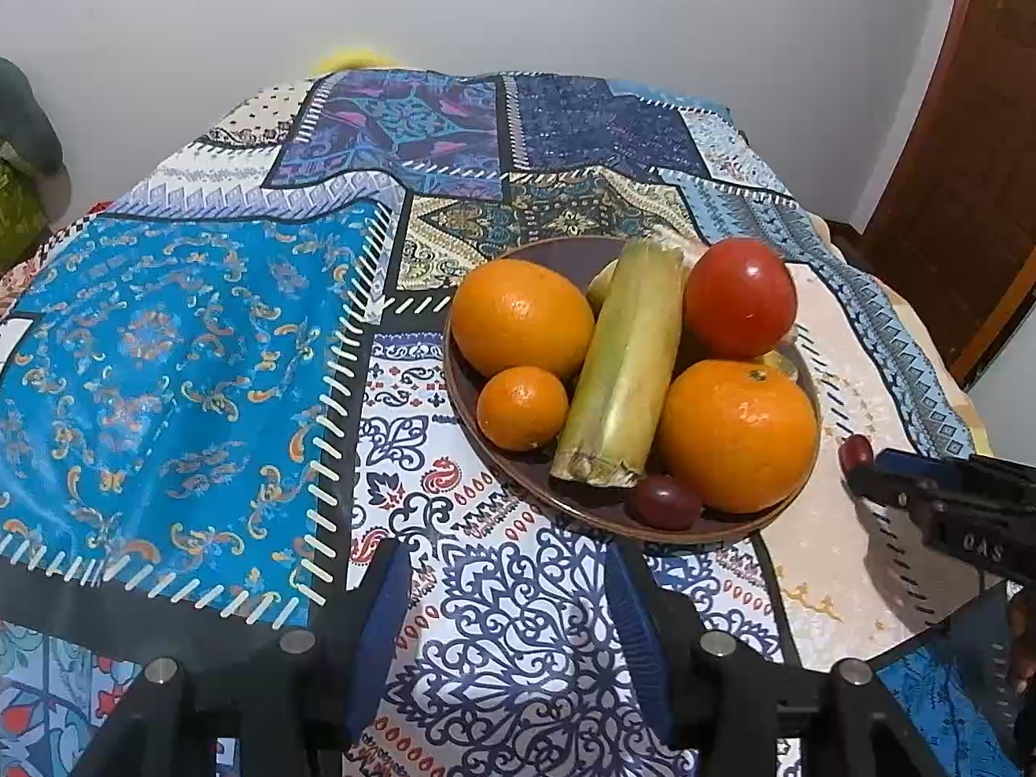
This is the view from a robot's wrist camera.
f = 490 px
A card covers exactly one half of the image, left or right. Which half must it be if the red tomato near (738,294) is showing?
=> left
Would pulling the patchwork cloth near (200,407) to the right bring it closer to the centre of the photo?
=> yes
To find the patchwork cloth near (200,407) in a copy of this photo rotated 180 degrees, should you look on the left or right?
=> right
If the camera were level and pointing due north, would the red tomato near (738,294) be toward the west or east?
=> east
